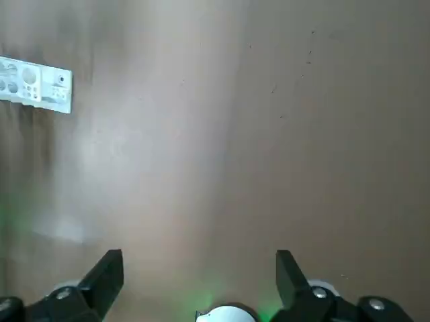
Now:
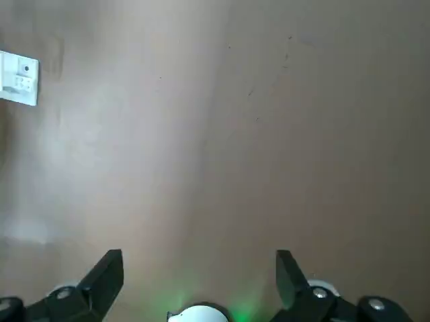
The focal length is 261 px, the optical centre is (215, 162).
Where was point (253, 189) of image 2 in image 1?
[278, 189]
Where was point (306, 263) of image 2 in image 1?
[336, 265]
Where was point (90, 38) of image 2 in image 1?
[117, 47]
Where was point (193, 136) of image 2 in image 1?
[216, 137]
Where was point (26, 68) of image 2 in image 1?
[61, 79]
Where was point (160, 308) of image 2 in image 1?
[189, 308]
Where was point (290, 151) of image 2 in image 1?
[316, 150]
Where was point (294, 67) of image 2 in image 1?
[318, 63]
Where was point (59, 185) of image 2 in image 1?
[92, 186]
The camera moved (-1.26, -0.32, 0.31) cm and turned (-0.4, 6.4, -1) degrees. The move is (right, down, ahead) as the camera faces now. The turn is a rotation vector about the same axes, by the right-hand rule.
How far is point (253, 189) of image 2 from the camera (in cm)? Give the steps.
In image 1: (278, 189)
Lens distortion: small
Without the rotation = (278, 189) rotated by (0.4, -6.4, 1) degrees = (247, 187)
Disparity in x = 247 − 253 = -6 px, too small to triangulate
Depth ≈ 60.1 cm
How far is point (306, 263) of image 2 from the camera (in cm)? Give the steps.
In image 1: (336, 265)
Lens distortion: small
Without the rotation = (336, 265) rotated by (0.4, -6.4, 1) degrees = (300, 260)
Disparity in x = 300 − 306 = -6 px, too small to triangulate
Depth ≈ 64.0 cm
